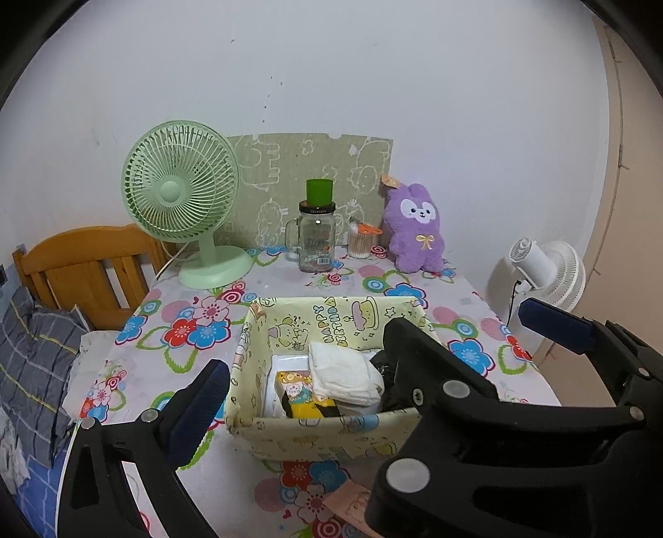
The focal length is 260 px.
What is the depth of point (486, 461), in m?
0.043
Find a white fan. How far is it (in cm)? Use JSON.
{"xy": [544, 266], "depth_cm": 56.2}
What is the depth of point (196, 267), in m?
0.492
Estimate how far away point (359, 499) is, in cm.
17.5
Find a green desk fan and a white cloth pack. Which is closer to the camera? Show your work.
Green desk fan: at (180, 174), depth: about 30.4 cm
White cloth pack: at (342, 374), depth: about 25.2 cm
Comparison: 25.2 < 30.4
Closer: white cloth pack
